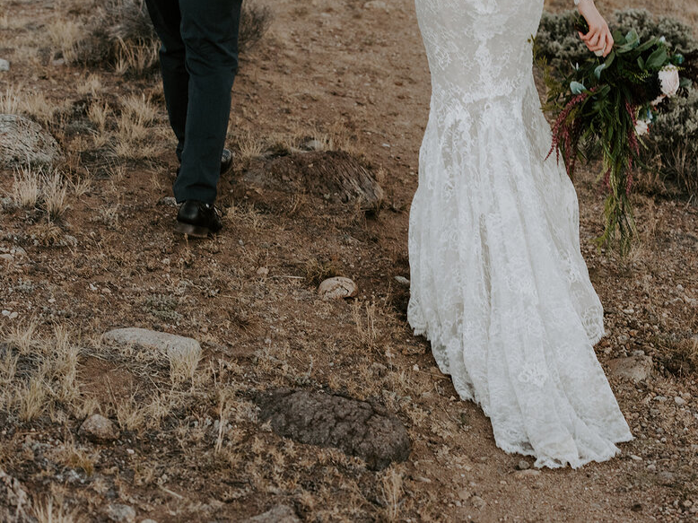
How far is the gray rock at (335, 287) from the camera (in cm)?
386.9
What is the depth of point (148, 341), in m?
3.176
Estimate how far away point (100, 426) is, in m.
2.672
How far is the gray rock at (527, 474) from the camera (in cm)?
301.2
